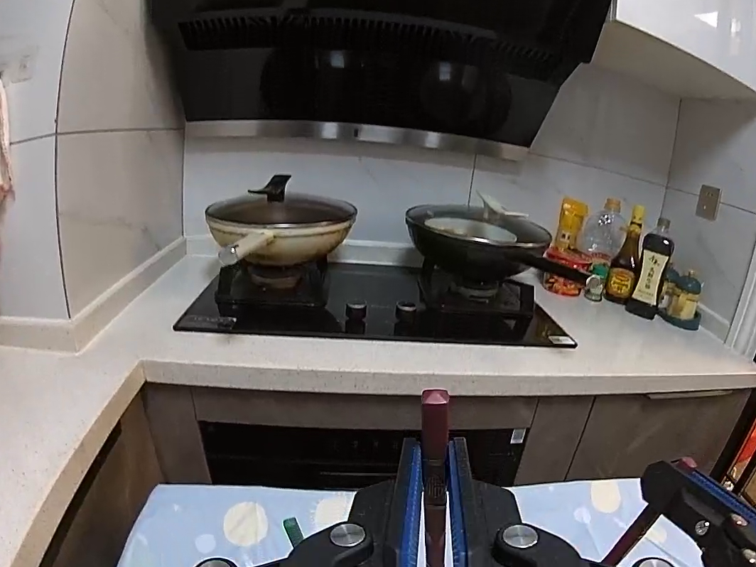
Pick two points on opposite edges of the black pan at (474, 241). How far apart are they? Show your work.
Real span ~ 14.9 cm
Opposite edges: (498, 280), (499, 208)
Span in pixels = sqrt((499 - 498)**2 + (280 - 208)**2) = 72 px
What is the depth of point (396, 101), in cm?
91.5
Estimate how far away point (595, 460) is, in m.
0.852
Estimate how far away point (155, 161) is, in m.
0.789
